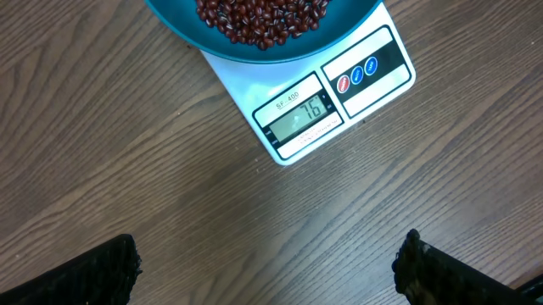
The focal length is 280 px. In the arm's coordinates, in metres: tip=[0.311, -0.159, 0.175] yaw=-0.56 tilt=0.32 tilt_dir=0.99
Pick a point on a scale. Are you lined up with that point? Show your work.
Scale: at (304, 97)
Going straight down, the gripper lands at: (269, 161)
Gap right in the image ≈ 0.031 m
Gap up in the image ≈ 0.062 m
Image right, in the arm's axes = (cos(yaw), sin(yaw)) = (cos(-0.56), sin(-0.56)) = (0.847, -0.531)
Image up, in the arm's axes = (-sin(yaw), cos(yaw)) = (0.531, 0.847)
Move = gap right × image right + gap up × image up = 0.031 × (0.847, -0.531) + 0.062 × (0.531, 0.847) = (0.059, 0.036) m
New position = tip + move = (0.311, -0.159) + (0.059, 0.036) = (0.370, -0.123) m
Distance to move = √(0.059² + 0.036²) = 0.069 m
Lined up (within 0.02 m)? 0.069 ≥ 0.02, so no
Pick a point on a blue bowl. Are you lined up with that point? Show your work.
Blue bowl: at (349, 12)
Going straight down, the gripper lands at: (269, 161)
Gap right in the image ≈ 0.054 m
Gap up in the image ≈ 0.117 m
Image right, in the arm's axes = (cos(yaw), sin(yaw)) = (cos(-0.56), sin(-0.56)) = (0.847, -0.531)
Image up, in the arm's axes = (-sin(yaw), cos(yaw)) = (0.531, 0.847)
Move = gap right × image right + gap up × image up = 0.054 × (0.847, -0.531) + 0.117 × (0.531, 0.847) = (0.108, 0.070) m
New position = tip + move = (0.311, -0.159) + (0.108, 0.070) = (0.419, -0.089) m
Distance to move = √(0.108² + 0.070²) = 0.129 m
Lined up (within 0.02 m)? 0.129 ≥ 0.02, so no
